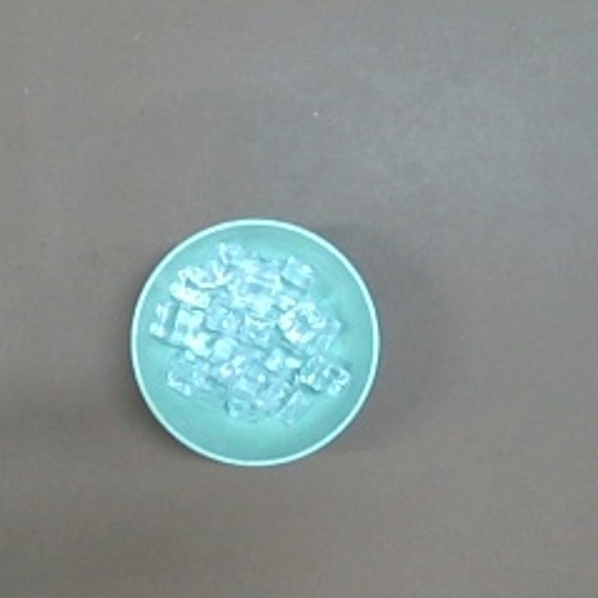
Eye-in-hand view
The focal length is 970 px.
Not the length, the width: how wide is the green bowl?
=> 136 millimetres
